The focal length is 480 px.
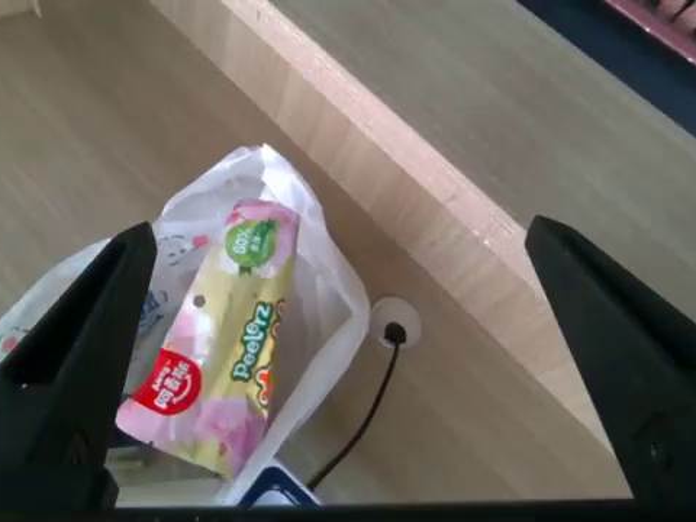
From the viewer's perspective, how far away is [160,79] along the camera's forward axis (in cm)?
55.8

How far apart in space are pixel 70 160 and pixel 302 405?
352mm

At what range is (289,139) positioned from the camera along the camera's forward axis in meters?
0.569

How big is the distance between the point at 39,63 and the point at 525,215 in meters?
0.561

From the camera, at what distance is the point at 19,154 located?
453mm

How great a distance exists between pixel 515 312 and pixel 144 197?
392 mm

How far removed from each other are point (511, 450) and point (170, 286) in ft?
1.185

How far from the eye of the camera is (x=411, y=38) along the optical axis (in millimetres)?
297

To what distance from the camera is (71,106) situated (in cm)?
50.0

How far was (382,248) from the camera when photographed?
0.543m

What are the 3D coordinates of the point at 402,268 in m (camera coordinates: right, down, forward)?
(0.059, 0.009, 0.538)

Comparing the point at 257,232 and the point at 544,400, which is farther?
the point at 544,400

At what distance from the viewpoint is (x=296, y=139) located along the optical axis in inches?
22.20

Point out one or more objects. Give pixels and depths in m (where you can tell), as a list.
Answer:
- yellow-pink snack packet (224, 348): 0.283 m
- black cable (384, 380)
- shopping bag (202, 218): 0.393 m

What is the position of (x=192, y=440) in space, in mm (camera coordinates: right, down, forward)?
(-91, 105, 268)

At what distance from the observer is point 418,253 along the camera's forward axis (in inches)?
21.09

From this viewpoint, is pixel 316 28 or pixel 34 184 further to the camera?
pixel 34 184

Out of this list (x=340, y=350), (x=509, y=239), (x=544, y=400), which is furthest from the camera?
(x=544, y=400)
